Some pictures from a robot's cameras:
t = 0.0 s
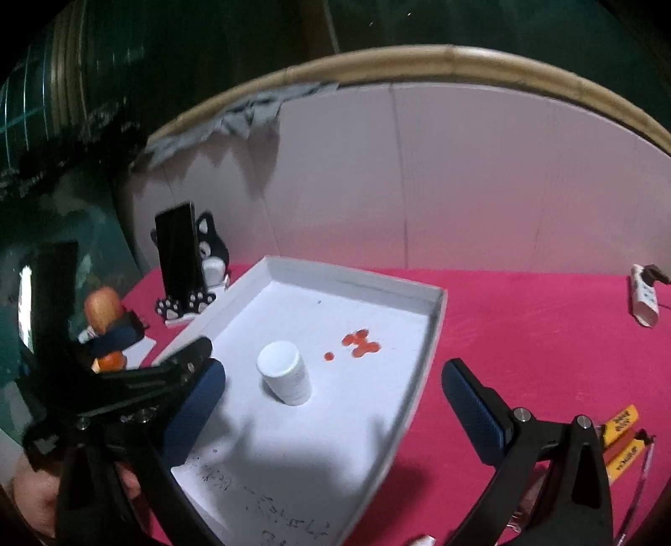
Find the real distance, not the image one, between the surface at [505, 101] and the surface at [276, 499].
That's roughly 45.2 centimeters.

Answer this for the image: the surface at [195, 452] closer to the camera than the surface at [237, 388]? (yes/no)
yes

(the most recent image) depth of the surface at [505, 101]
Its depth is about 18.9 centimeters.

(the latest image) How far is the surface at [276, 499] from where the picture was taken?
Estimated at 14.7 centimeters.

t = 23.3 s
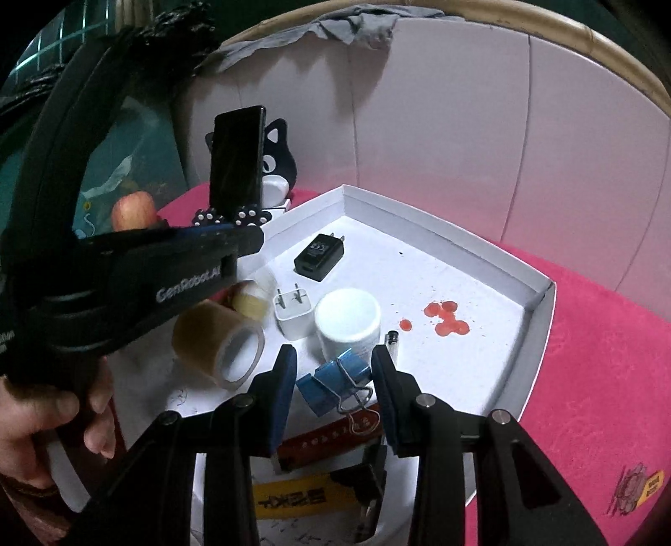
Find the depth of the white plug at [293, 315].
Somewhere near 17.6 centimeters.

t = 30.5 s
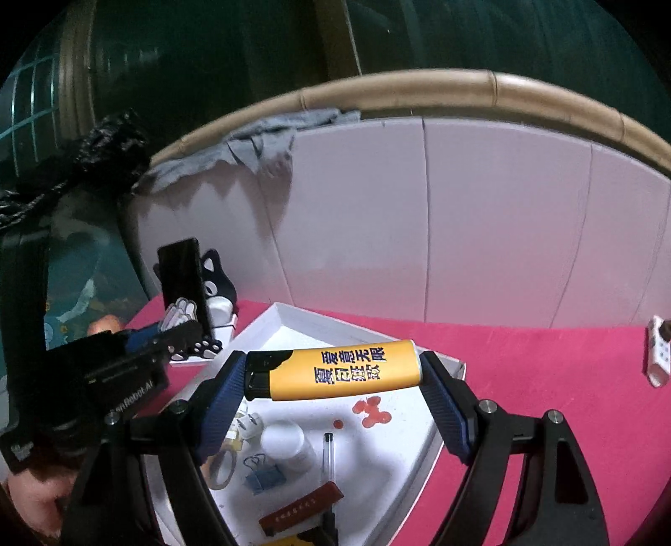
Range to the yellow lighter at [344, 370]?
About 10.4 centimeters from the camera.

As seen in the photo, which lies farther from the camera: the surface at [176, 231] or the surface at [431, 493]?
The surface at [176, 231] sits farther back.

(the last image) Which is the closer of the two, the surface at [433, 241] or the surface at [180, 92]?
Looks like the surface at [433, 241].

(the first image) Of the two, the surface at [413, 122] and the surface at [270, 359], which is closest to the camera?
The surface at [270, 359] is nearer the lens.

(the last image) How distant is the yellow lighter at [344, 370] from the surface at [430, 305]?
approx 24.4 centimeters

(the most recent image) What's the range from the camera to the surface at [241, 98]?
Roughly 35.7 centimeters from the viewpoint.

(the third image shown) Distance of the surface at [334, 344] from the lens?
The depth is 31.9 centimeters.

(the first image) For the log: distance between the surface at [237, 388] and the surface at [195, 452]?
Approximately 8.5 centimeters.

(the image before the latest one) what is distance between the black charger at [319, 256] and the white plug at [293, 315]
About 7.4 centimeters.

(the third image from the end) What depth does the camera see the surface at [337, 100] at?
The depth is 24.9 centimeters.

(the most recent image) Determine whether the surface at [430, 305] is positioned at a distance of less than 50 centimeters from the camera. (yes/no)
yes

